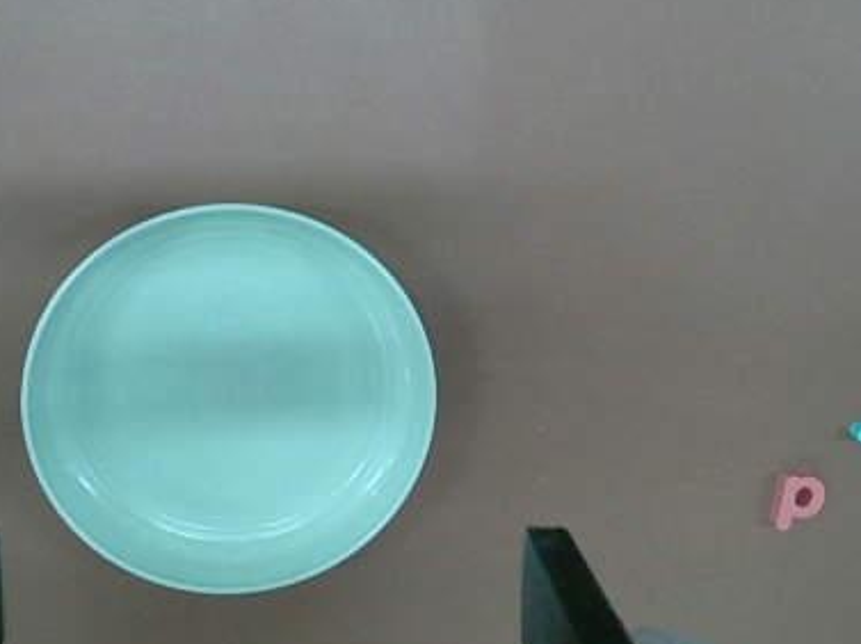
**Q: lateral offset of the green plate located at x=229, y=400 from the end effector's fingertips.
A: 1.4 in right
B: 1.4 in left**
B

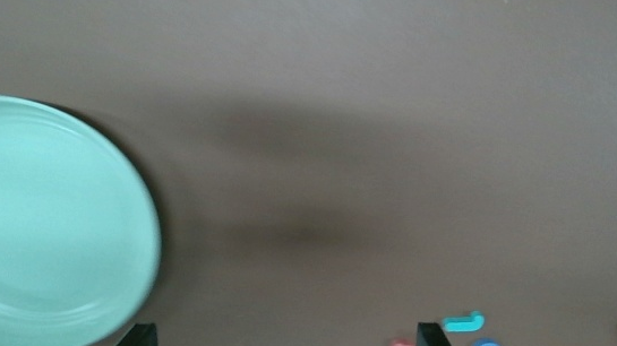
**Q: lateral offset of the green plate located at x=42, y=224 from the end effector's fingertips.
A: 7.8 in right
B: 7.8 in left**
B

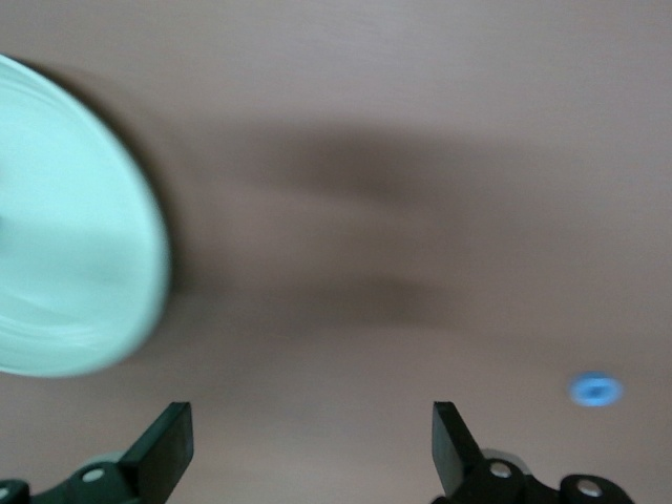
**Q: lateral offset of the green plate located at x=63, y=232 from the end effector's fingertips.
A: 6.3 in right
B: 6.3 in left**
B

